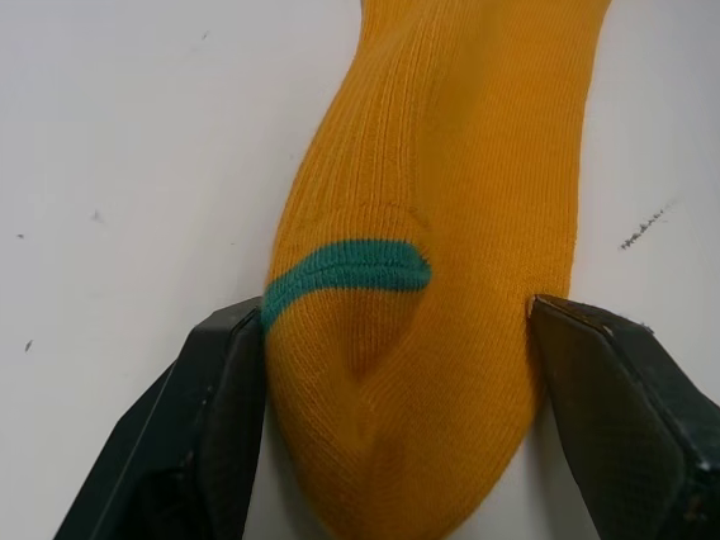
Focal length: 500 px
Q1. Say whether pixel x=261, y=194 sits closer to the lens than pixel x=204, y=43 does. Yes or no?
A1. yes

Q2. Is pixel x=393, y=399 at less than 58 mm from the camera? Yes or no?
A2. no

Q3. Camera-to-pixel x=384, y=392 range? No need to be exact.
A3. 81 mm

